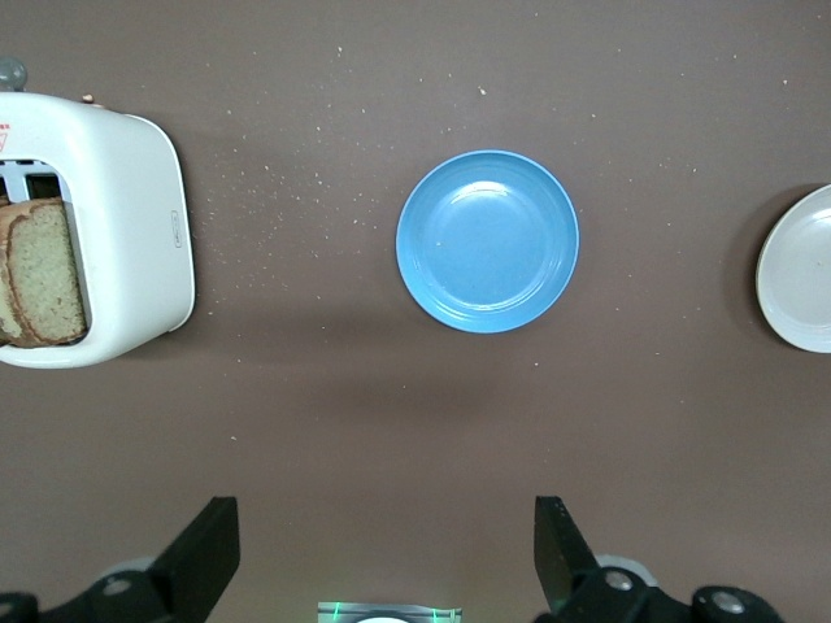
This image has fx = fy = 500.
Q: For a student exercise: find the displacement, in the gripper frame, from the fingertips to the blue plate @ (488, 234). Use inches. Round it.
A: 3 to the right, 5 up, 16 forward
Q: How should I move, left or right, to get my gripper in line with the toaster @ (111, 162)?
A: left
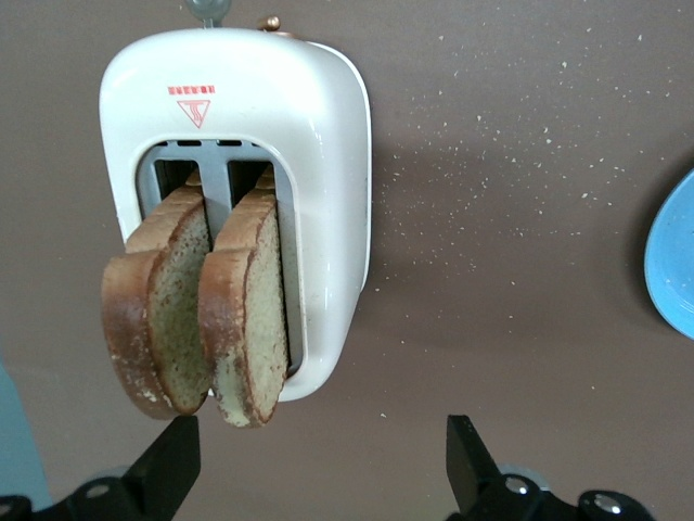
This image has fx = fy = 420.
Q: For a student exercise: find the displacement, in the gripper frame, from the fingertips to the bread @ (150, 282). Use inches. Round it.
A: 3 to the left, 2 up, 1 forward
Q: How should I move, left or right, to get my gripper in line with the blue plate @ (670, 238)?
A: right
